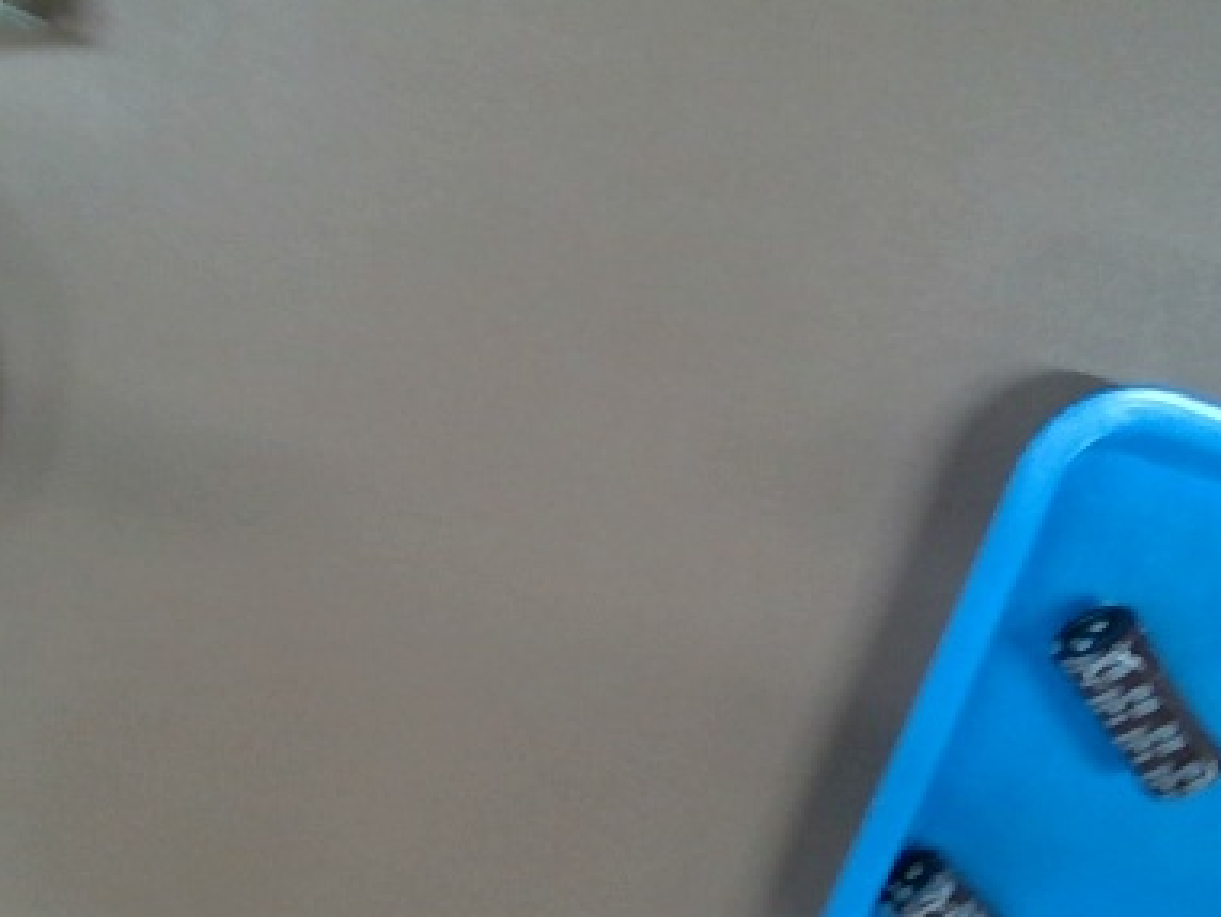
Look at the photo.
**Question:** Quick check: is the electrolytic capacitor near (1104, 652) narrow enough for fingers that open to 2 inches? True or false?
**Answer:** true

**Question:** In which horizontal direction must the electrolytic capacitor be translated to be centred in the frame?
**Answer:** left

